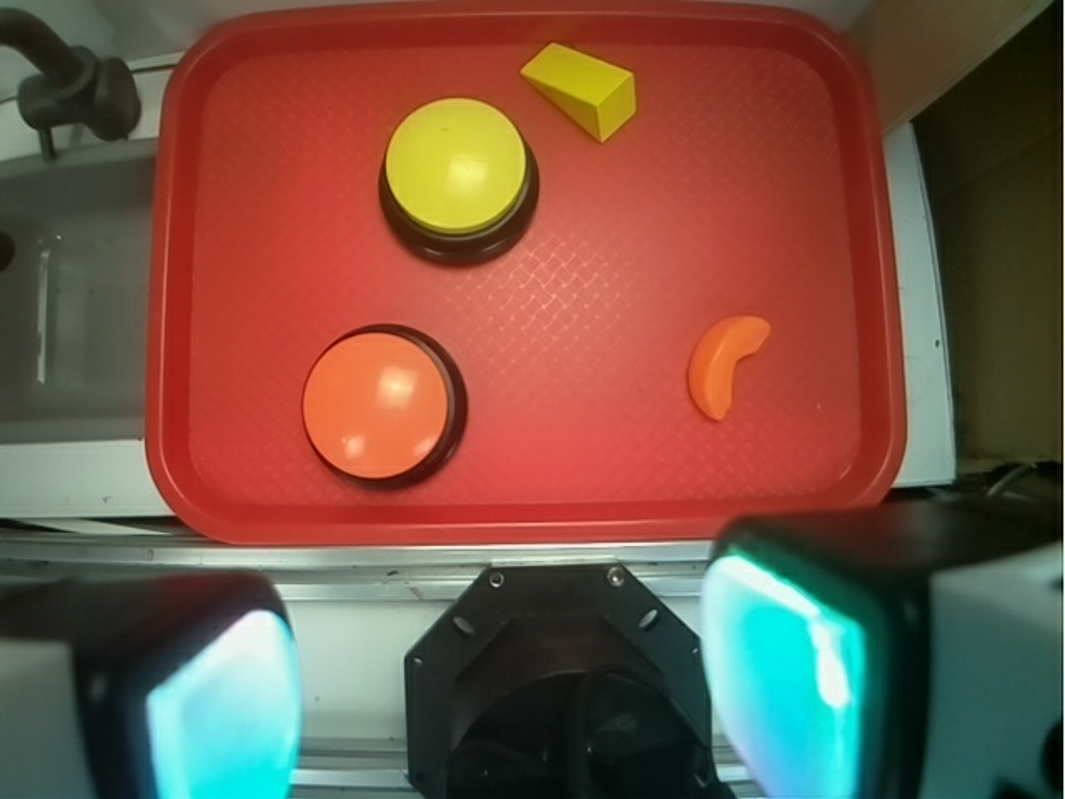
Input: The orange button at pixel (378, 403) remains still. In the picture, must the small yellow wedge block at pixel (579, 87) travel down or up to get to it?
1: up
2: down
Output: 2
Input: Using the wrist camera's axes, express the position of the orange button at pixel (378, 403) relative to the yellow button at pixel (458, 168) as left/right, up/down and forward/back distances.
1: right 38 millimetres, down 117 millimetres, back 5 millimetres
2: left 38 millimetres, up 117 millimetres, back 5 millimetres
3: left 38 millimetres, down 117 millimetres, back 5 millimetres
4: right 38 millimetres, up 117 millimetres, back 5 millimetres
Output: 3
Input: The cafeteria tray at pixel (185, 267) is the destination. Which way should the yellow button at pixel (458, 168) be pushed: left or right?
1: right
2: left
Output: 2
